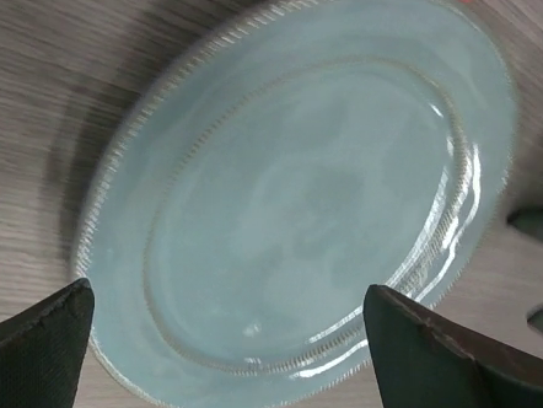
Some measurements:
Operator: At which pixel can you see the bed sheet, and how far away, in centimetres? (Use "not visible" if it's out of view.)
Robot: not visible
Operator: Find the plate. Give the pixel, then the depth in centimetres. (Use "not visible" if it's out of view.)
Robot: <304, 192>, 22.4 cm
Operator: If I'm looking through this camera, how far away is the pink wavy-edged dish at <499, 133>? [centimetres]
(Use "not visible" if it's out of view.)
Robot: not visible
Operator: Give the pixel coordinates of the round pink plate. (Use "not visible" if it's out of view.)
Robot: not visible
